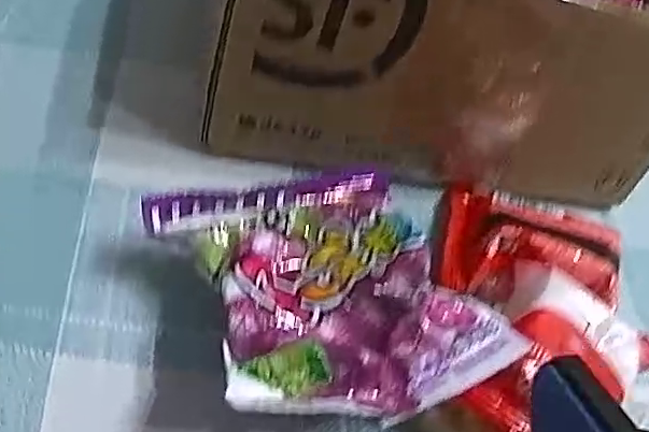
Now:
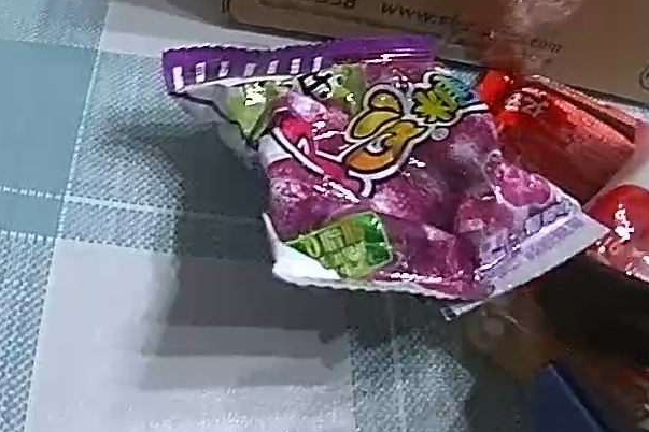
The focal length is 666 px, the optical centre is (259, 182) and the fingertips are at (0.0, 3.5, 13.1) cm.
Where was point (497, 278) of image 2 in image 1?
[425, 394]
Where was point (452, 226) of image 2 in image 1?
[386, 350]
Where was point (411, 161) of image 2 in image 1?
[353, 294]
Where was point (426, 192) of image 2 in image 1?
[365, 321]
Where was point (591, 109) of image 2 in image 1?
[537, 224]
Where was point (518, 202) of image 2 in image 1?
[446, 327]
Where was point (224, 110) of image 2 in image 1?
[194, 248]
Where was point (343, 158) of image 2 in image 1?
[296, 291]
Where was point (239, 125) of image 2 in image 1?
[206, 262]
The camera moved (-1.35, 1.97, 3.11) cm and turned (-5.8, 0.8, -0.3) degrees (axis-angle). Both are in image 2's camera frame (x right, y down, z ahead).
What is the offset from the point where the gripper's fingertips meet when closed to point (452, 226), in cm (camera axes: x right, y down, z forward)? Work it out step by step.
Same point in image 1: (386, 350)
Lens distortion: small
With the camera's turn undone = (386, 350) rotated by (5.8, -0.8, 0.3) degrees = (373, 280)
Disparity in x = 373 − 452 = -79 px
Pixels from centre = 373 − 259 = 114 px
Depth = (focal length × move right − pixels from centre × move ahead) ÷ disparity = (666 × (-1.35) − 114 × 3.11) ÷ (-79) = (-899.1 − 354.54) ÷ (-79) = -1253.64 ÷ (-79) = 15.9 cm
Right of the camera = (x − centre x) × depth ÷ focal length = (452 − 259) × 15.9 ÷ 666 = 4.6 cm
Down from the camera = (y − centre y) × depth ÷ focal length = (226 − 182) × 15.9 ÷ 666 = 1.1 cm
From the fingertips = (right, down, depth) − fingertips = (4.6, 1.1, 15.9) − (0.0, 3.5, 13.1) = (4.6, -2.4, 2.8) cm
Between the fingers? no
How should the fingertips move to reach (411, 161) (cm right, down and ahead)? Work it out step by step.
Same point in image 1: (353, 294)
Lens distortion: small
With the camera's turn undone = (353, 294) rotated by (5.8, -0.8, 0.3) degrees = (342, 226)
Disparity in x = 342 − 411 = -69 px
Pixels from centre = 342 − 259 = 83 px
Depth = (focal length × move right − pixels from centre × move ahead) ÷ disparity = (666 × (-1.35) − 83 × 3.11) ÷ (-69) = (-899.1 − 258.13) ÷ (-69) = -1157.23 ÷ (-69) = 16.8 cm
Right of the camera = (x − centre x) × depth ÷ focal length = (411 − 259) × 16.8 ÷ 666 = 3.8 cm
Down from the camera = (y − centre y) × depth ÷ focal length = (161 − 182) × 16.8 ÷ 666 = -0.5 cm
From the fingertips = (right, down, depth) − fingertips = (3.8, -0.5, 16.8) − (0.0, 3.5, 13.1) = (3.8, -4.0, 3.7) cm
Between the fingers? no
